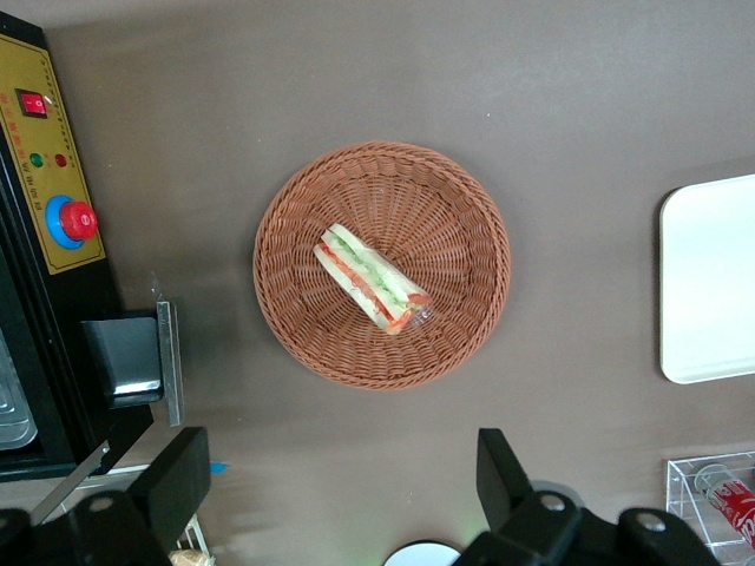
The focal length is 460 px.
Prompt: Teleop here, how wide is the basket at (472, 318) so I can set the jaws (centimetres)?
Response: roughly 29.1 centimetres

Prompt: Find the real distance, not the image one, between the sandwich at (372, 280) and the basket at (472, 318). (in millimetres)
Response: It's about 147 millimetres.

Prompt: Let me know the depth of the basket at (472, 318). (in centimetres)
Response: Approximately 55.3 centimetres.

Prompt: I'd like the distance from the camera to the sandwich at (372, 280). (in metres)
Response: Roughly 0.481 metres from the viewpoint.

